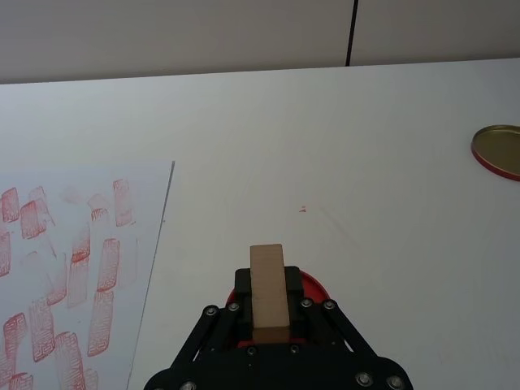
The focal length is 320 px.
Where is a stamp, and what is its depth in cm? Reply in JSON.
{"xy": [268, 281], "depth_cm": 16.1}
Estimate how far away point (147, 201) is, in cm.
25.6
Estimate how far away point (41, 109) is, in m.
0.338
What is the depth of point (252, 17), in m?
0.323
